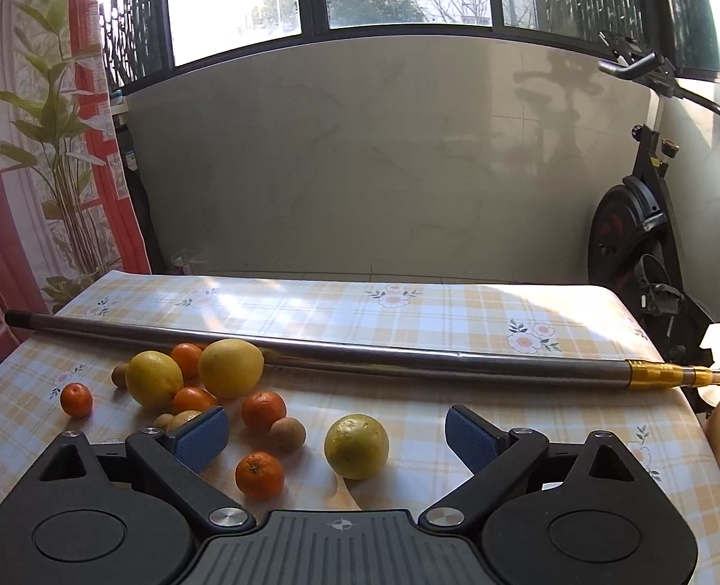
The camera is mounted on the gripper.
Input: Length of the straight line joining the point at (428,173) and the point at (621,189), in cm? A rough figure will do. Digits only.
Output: 72
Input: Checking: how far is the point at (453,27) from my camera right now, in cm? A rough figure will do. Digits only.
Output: 112
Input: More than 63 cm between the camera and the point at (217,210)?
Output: yes
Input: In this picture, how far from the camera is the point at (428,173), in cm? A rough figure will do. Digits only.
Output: 134
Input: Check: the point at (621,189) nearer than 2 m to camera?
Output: yes
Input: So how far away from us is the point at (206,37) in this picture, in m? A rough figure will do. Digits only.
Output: 1.31
